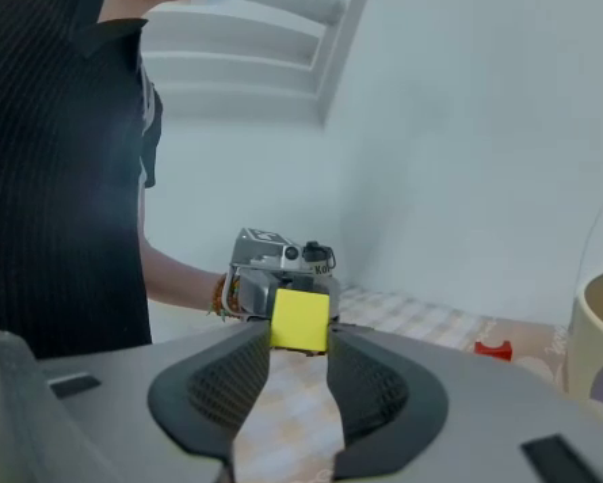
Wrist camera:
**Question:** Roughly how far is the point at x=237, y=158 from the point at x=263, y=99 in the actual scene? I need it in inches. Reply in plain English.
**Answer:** The actual distance between the point at x=237, y=158 and the point at x=263, y=99 is close to 11.8 inches.

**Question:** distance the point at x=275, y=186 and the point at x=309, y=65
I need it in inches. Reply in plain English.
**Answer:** The straight-line distance between the point at x=275, y=186 and the point at x=309, y=65 is 27.0 inches.

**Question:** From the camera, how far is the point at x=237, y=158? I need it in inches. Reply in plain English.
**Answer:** From where the picture was taken, the point at x=237, y=158 is about 27.8 inches away.

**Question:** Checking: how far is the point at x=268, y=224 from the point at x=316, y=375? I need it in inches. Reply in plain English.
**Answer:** The real-world distance between the point at x=268, y=224 and the point at x=316, y=375 is approximately 20.9 inches.

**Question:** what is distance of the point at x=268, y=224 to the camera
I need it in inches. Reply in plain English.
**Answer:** The point at x=268, y=224 lies at roughly 29.5 inches from the camera.

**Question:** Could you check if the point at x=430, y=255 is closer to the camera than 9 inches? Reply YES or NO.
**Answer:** NO

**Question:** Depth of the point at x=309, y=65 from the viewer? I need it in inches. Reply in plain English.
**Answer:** The point at x=309, y=65 lies at roughly 32.0 inches from the camera.

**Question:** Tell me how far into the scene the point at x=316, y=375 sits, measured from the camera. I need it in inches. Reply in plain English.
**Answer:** Along the camera's viewing axis, the point at x=316, y=375 is 13.6 inches out.

